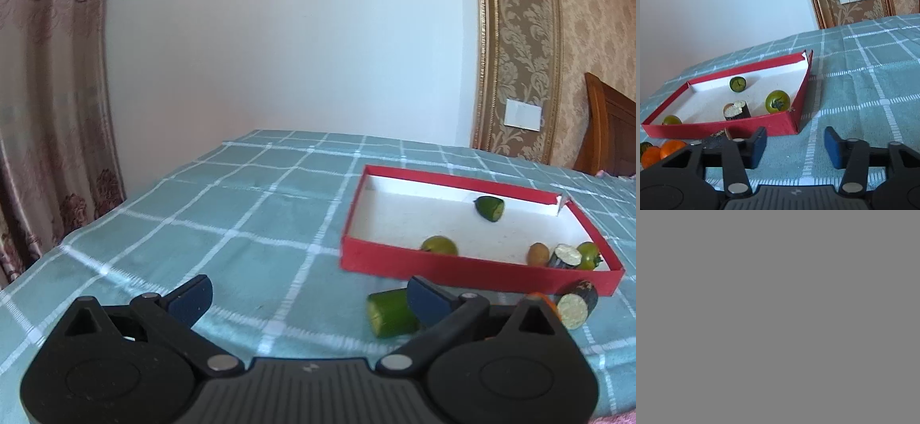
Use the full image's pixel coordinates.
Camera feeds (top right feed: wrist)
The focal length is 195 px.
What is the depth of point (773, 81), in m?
0.362
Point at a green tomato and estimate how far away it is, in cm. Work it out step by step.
Pixel: (777, 101)
Edge pixels: (765, 103), (789, 98)
Size in the image = √((789 - 765)² + (103 - 98)²) = 25 px
Physical size ≈ 3.2 cm
Depth = focal length × physical size / size in the image = 195 × 3.2 / 25 = 25.0 cm
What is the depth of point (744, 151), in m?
0.089
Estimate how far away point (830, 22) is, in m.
0.846
